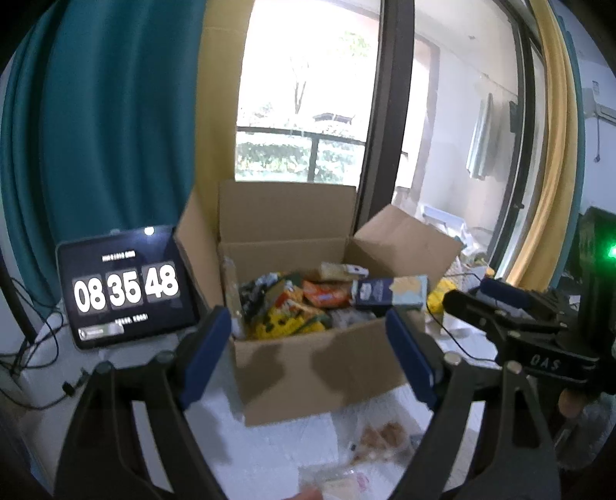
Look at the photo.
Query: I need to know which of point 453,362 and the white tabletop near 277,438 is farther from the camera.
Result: white tabletop near 277,438
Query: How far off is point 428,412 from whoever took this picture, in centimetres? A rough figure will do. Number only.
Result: 26
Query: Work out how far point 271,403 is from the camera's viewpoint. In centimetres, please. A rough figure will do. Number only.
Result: 21
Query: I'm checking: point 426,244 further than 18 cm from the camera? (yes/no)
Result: Yes
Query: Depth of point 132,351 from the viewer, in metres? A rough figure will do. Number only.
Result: 0.28
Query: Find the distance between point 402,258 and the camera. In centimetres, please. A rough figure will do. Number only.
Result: 38
